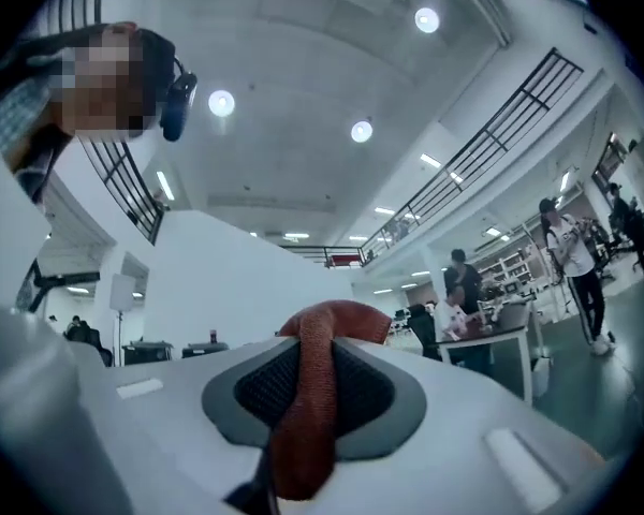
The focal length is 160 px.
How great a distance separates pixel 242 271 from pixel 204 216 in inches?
55.44

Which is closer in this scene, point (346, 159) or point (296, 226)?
point (346, 159)

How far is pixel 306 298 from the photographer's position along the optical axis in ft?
8.971

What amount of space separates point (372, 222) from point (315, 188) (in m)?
2.891

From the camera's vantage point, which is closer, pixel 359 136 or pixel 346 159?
pixel 359 136

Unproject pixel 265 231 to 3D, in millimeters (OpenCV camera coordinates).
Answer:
(-2470, -1160, 6820)

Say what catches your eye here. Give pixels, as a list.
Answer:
- cloth (306,420)

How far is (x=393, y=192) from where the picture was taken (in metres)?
5.048

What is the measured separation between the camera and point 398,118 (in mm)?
3115

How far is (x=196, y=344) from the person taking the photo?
145.7cm

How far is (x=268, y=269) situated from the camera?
106.54 inches

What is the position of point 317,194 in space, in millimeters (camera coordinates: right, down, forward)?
(-167, -2200, 5442)

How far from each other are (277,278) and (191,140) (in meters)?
4.228

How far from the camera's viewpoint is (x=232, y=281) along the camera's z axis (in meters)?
2.357

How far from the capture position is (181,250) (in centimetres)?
222.1

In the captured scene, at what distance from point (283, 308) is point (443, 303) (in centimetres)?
223.0

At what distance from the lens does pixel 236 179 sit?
4.352 m
